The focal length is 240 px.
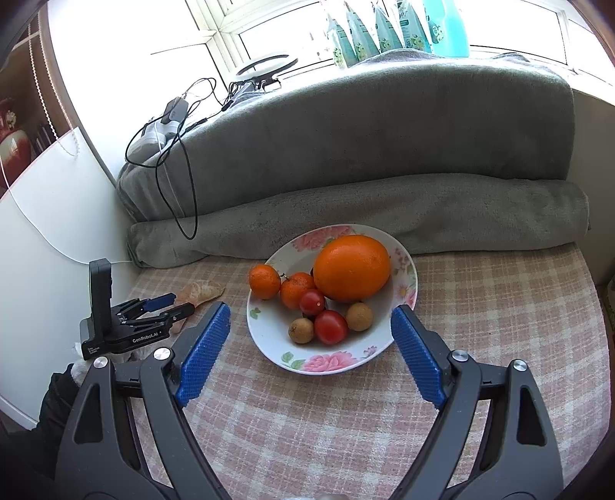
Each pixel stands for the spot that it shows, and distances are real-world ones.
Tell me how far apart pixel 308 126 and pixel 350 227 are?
128 millimetres

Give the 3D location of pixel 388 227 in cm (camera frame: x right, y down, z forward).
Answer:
(8.9, -1.8, 25.7)

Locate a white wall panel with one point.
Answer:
(46,215)

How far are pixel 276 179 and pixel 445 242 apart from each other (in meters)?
0.224

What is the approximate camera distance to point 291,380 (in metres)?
0.205

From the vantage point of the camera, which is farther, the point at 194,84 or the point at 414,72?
the point at 194,84

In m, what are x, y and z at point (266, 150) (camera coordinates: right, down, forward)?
(-0.053, -0.115, 0.274)

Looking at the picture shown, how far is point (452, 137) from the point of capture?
0.647 ft

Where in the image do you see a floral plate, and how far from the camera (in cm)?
(268, 339), 21.9 cm

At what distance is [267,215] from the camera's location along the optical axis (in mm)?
307

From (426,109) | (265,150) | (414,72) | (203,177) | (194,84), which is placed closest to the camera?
(414,72)

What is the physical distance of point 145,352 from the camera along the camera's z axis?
0.279 meters

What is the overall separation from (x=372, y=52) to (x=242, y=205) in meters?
0.487

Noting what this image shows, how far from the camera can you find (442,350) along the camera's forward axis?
0.073 m

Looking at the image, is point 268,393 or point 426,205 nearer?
point 268,393

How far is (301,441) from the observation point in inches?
6.06

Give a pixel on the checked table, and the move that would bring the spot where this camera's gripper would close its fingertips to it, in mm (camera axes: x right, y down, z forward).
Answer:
[499,327], offset (181, 44, 31)

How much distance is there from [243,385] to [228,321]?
155 millimetres

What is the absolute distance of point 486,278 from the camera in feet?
0.657

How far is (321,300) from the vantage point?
213 mm
